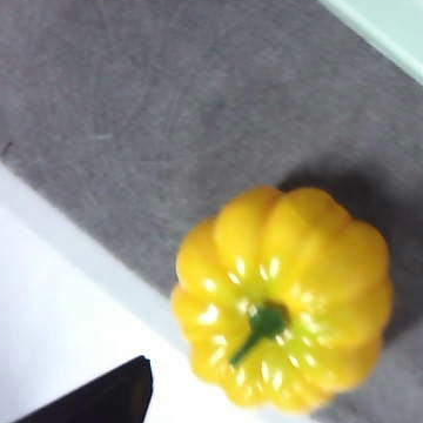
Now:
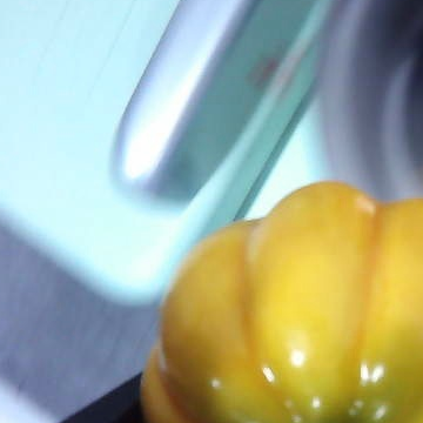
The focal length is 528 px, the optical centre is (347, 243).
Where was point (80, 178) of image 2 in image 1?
out of view
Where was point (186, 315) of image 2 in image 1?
moved
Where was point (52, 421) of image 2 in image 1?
[48, 208]
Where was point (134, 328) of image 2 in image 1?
[178, 71]
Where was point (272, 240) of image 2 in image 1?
moved
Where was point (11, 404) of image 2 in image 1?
out of view
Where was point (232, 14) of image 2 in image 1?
out of view
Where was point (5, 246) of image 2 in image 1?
out of view
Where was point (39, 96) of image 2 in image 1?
out of view
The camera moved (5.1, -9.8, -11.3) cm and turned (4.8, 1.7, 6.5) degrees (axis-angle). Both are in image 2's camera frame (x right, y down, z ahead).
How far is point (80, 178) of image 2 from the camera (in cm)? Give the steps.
Match in image 1: out of view, so can't triangulate
Depth ≈ 23.3 cm
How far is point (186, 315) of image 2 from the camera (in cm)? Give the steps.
Match in image 1: it moved, so can't triangulate
Depth ≈ 8.6 cm
